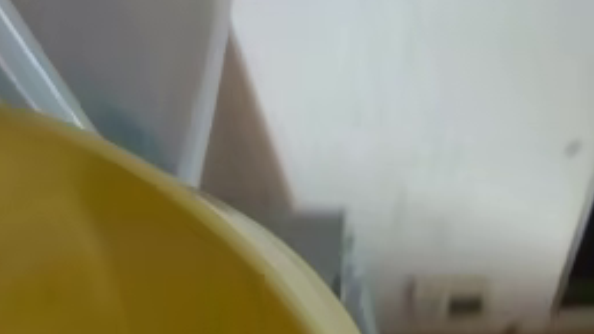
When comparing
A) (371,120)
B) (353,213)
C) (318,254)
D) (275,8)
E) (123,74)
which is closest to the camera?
(123,74)

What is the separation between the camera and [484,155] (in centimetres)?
83.5

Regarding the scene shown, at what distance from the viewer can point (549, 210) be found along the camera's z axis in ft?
3.007

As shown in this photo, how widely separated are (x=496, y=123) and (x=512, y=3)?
170mm

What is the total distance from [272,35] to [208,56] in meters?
0.445

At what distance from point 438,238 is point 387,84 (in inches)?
12.91

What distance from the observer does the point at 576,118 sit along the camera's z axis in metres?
0.764

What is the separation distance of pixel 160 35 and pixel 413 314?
1.023 m

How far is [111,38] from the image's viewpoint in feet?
0.944

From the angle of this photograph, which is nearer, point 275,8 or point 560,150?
point 275,8

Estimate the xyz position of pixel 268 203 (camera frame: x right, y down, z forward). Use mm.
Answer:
(-28, 40, 807)

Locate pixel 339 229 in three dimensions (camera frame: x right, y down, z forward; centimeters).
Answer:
(3.7, 5.3, 64.1)

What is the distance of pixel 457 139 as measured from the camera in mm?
815

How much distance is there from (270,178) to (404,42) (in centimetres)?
21.9

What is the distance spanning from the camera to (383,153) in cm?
84.9

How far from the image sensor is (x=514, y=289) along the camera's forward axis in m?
1.122

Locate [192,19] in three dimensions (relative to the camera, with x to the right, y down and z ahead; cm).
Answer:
(-3.6, -5.1, 28.0)

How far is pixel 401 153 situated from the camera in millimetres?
846

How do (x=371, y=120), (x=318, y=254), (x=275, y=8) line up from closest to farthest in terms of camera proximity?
(x=318, y=254) → (x=275, y=8) → (x=371, y=120)

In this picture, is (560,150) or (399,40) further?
(560,150)

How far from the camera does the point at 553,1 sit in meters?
0.638

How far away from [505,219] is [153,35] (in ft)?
2.461
